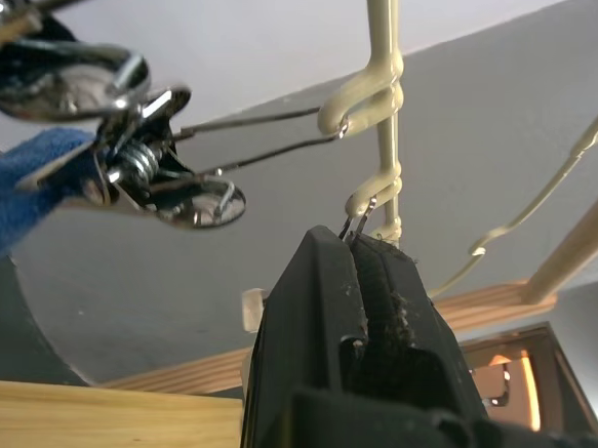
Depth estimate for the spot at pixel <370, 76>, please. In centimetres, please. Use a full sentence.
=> Measured from the camera, the spot at pixel <370, 76> is 9.1 centimetres away.
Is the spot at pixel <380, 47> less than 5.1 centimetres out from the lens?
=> no
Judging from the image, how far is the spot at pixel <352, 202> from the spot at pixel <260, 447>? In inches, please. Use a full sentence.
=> A string stretched from the spot at pixel <352, 202> to the spot at pixel <260, 447> would measure 3.0 inches.
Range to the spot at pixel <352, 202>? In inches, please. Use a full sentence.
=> In this image, the depth of the spot at pixel <352, 202> is roughly 4.8 inches.
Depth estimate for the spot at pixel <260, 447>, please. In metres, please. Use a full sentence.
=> From the viewpoint of this photo, the spot at pixel <260, 447> is 0.058 metres away.
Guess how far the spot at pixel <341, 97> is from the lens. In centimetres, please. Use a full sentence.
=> The camera sees the spot at pixel <341, 97> at a depth of 9.4 centimetres.
